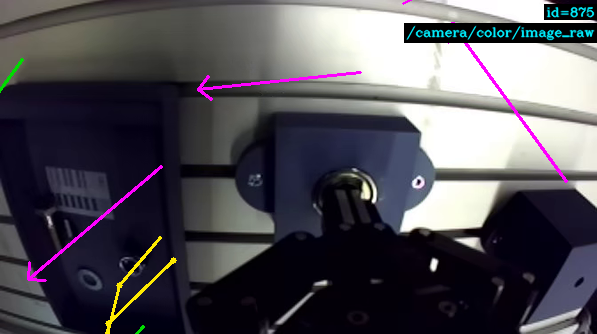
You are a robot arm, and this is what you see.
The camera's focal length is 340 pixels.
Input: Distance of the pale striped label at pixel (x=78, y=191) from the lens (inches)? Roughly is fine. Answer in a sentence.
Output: The distance from the camera to the pale striped label at pixel (x=78, y=191) is 8 in.
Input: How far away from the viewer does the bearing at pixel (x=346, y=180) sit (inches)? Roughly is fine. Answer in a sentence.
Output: The bearing at pixel (x=346, y=180) lies at roughly 7 in from the camera.
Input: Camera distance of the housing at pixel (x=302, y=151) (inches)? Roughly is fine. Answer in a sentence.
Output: Seen from the camera, the housing at pixel (x=302, y=151) lies at a depth of 7 in.
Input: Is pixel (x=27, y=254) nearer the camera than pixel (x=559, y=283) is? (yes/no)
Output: No.
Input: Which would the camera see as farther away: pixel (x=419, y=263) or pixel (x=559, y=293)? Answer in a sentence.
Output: Comparing pixel (x=419, y=263) with pixel (x=559, y=293), the object at greater depth is pixel (x=559, y=293).
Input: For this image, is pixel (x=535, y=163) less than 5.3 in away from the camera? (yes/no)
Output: No.
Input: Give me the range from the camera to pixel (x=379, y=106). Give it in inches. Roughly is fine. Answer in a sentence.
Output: Seen from the camera, pixel (x=379, y=106) lies at a depth of 7 in.
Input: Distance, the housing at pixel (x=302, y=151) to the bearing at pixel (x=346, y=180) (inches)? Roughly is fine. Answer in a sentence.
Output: Between the housing at pixel (x=302, y=151) and the bearing at pixel (x=346, y=180), the distance is 1 in.
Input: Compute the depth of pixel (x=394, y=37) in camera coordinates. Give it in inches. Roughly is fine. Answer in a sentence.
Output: The image puts pixel (x=394, y=37) at a depth of 6 in.
